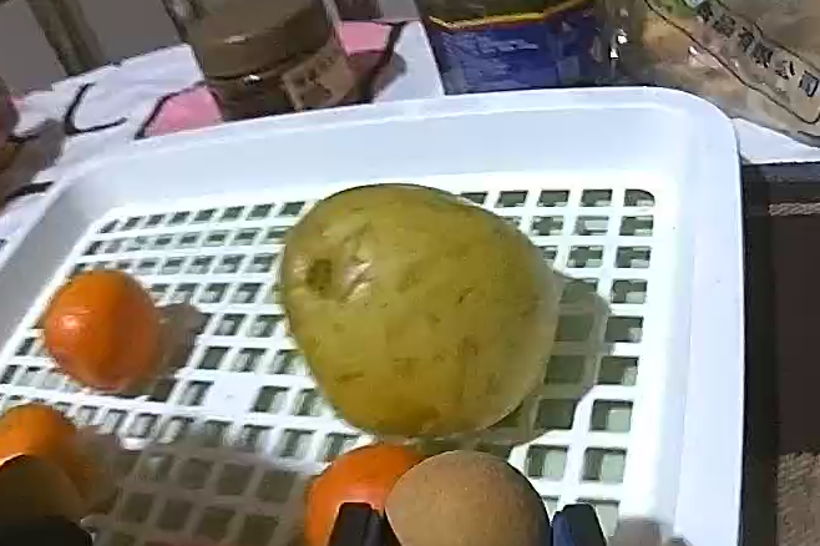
Prompt: Should a person facing the camera turn right to look at the tray at <619, 181>?
Response: no

Prompt: From the point of view of a person staring straight into this camera, is the tray at <619, 181> toward their right or left?
Response: left

